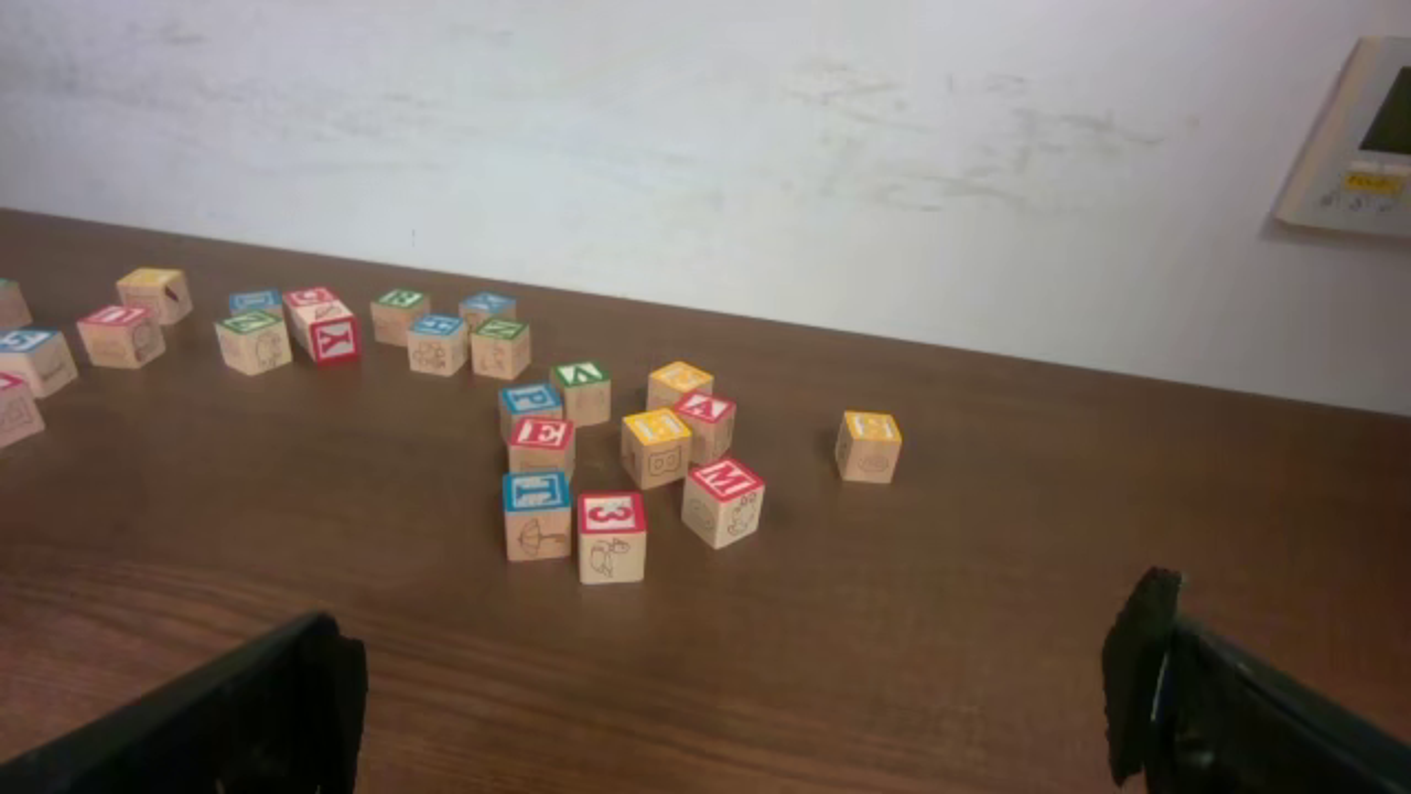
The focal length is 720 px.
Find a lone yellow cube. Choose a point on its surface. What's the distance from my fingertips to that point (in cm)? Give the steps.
Where the fingertips would meet: pixel (697, 657), depth ~ 9.5 cm
Lone yellow cube: pixel (867, 444), depth ~ 41.8 cm
Ahead = object depth - fingertip depth = 41.8 - 9.5 = 32.3 cm
Right of the fingertips ~ 9.8 cm
Down from the fingertips ~ -0.6 cm
Straight-line distance = sqrt(ahead**2 + right**2 + down**2) = sqrt(32.3**2 + 9.8**2 + (-0.6)**2) = 33.8 cm
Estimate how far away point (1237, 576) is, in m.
0.388
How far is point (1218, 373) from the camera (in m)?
0.595
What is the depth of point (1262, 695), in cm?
6.9
